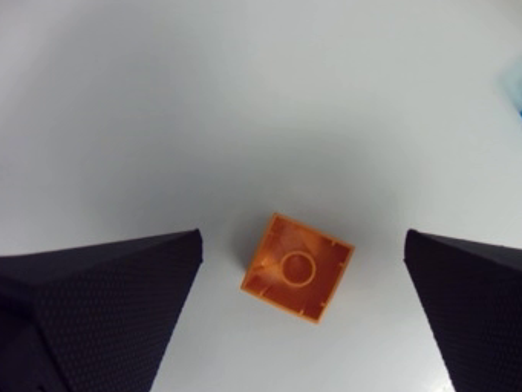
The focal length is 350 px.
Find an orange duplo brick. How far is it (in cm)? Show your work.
Position in the image: (299, 264)
Edge pixels: (258, 250), (336, 285)
Size in pixels = sqrt((336 - 258)^2 + (285 - 250)^2) = 85 px
Real size ≈ 3.1 cm
Distance from the camera = focal length * real size / size in pixels = 350 * 3.1 / 85 = 12.8 cm
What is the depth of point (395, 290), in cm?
13.4
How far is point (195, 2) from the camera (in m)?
0.177
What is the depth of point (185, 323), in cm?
13.5
